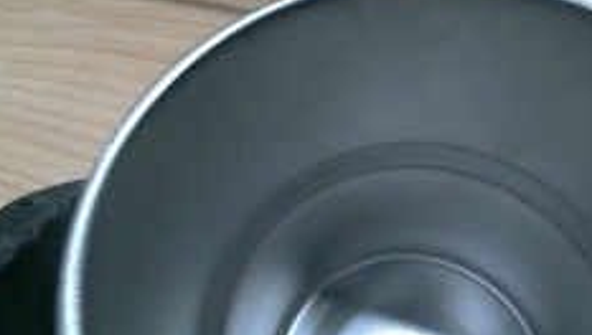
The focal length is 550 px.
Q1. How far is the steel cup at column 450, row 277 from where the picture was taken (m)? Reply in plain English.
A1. Measured from the camera, the steel cup at column 450, row 277 is 0.128 m away.

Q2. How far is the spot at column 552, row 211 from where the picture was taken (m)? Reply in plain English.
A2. Measured from the camera, the spot at column 552, row 211 is 0.096 m away.

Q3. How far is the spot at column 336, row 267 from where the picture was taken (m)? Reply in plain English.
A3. Measured from the camera, the spot at column 336, row 267 is 0.130 m away.

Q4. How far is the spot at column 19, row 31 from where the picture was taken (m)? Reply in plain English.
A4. Measured from the camera, the spot at column 19, row 31 is 0.219 m away.

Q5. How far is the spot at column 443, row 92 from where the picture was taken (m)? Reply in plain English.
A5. Measured from the camera, the spot at column 443, row 92 is 0.091 m away.

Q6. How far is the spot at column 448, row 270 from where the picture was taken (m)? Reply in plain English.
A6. Measured from the camera, the spot at column 448, row 270 is 0.128 m away.

